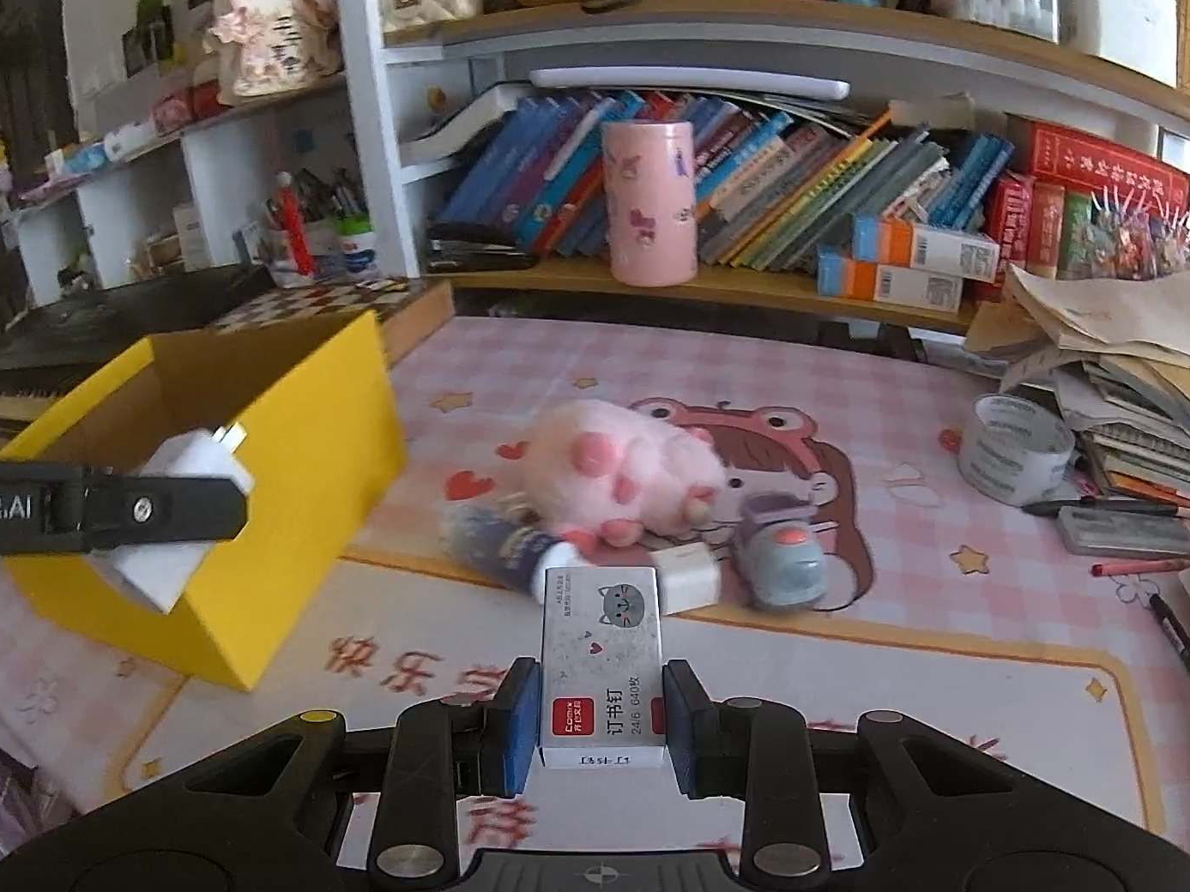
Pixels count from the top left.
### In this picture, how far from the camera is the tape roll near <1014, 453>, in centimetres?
34.4 cm

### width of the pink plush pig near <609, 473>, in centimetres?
10.3 cm

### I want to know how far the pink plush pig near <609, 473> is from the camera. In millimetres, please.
310 mm

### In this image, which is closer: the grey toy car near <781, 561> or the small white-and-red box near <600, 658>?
the small white-and-red box

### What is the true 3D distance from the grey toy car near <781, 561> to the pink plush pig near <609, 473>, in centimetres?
9.2 cm

